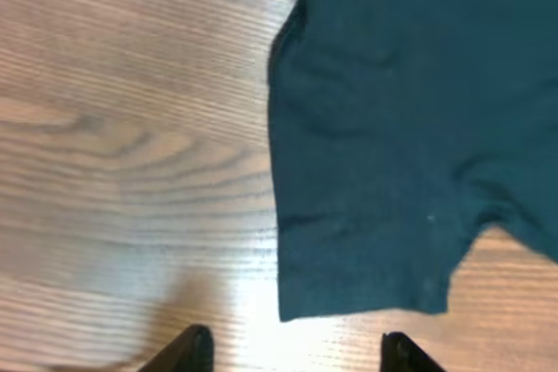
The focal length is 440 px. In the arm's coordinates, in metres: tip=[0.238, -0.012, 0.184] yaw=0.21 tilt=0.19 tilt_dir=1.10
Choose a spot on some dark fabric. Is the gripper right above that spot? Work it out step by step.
Dark fabric: pixel (500, 78)
Spot straight below the gripper: (261, 154)
Gap right in the image ~ 0.156 m
Gap up in the image ~ 0.047 m
Image right, in the arm's axes = (cos(yaw), sin(yaw)) = (cos(0.21), sin(0.21)) = (0.978, 0.208)
Image up, in the arm's axes = (-sin(yaw), cos(yaw)) = (-0.208, 0.978)
Move = gap right * image right + gap up * image up = 0.156 * (0.978, 0.208) + 0.047 * (-0.208, 0.978) = (0.143, 0.078) m
Target = tip + move = (0.238, -0.012) + (0.143, 0.078) = (0.381, 0.066) m
Distance to move = sqrt(0.143**2 + 0.078**2) = 0.163 m
Lined up (within 0.02 m)? 0.163 >= 0.02, so no
